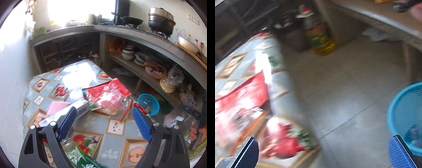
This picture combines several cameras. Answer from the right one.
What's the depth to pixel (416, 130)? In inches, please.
Around 24.2 in.
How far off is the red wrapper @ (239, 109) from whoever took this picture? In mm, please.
Around 335 mm.
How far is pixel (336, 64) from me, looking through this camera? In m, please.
Around 1.138 m.
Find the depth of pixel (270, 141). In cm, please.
Around 28.1 cm.
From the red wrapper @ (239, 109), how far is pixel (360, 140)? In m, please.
Around 0.535 m.
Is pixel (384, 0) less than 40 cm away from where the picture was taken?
No.
